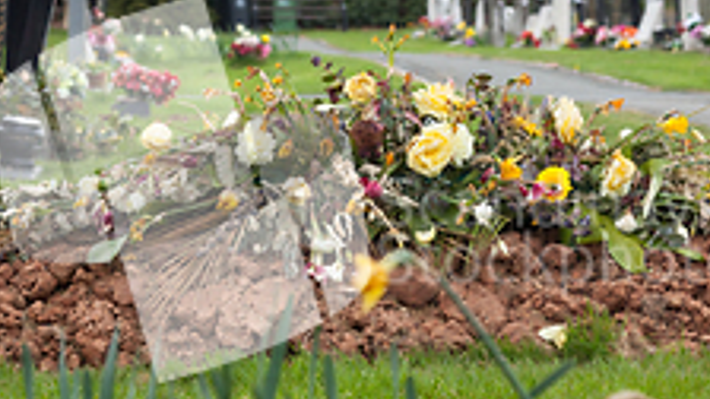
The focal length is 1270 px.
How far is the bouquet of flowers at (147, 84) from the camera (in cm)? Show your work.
Edges: (114, 73), (176, 92)
True span: about 35.8 cm
Span in pixels = sqrt((176 - 114)^2 + (92 - 73)^2) = 65 px
Depth = focal length * true span / span in pixels = 1270 * 35.8 / 65 = 699.5 cm
